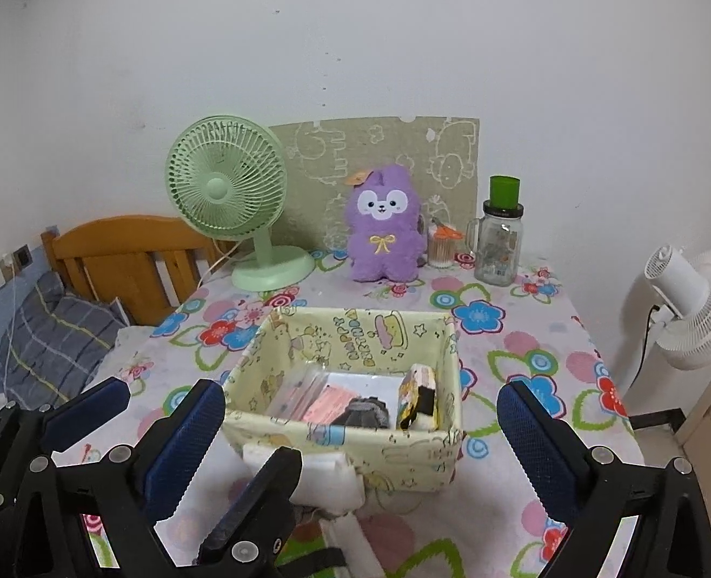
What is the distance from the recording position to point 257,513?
7.8 cm

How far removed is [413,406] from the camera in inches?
11.26

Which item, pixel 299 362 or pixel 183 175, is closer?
pixel 299 362

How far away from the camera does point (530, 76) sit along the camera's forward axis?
48.2 cm

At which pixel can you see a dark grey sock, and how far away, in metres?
(366, 412), 0.298 metres

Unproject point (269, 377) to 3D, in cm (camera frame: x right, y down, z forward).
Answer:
(-9.0, 9.3, 33.4)

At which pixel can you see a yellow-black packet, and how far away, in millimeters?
(417,397), 290 millimeters

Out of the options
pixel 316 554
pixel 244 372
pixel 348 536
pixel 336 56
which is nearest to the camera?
pixel 316 554

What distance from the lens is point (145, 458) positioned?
6.5 centimetres

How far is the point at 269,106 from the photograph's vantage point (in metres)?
0.61

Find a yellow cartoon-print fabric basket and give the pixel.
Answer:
[341,446]

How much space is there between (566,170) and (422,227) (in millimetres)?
341

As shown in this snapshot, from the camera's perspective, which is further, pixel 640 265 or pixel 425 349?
pixel 640 265

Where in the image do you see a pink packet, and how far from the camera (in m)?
(328,405), 0.341 m

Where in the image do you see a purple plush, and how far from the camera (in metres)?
(385, 232), 0.576 metres

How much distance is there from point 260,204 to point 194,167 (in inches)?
4.98

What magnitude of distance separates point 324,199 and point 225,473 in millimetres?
564

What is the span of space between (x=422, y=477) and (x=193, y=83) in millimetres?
840

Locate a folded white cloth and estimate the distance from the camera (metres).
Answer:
(328, 475), 0.215 metres

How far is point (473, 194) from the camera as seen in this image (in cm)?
63.1

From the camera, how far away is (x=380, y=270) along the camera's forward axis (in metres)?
0.59

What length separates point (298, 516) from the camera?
0.25m

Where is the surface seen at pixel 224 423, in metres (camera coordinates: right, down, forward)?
(-0.104, 0.107, 0.236)
